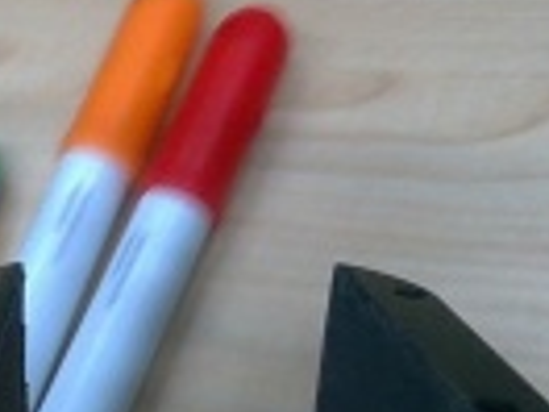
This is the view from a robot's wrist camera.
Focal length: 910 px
### The point at (472, 106) and the red marker near (151, 285): which of them is farther from the lens?
the point at (472, 106)

### What distance separates the point at (247, 131) from the camera (metres)?
about 0.182m

### How far off is the point at (509, 343) from whoever took this picture (metres)?
about 0.173m

### What depth does the camera see the point at (301, 181) at (metres)?
about 0.187m

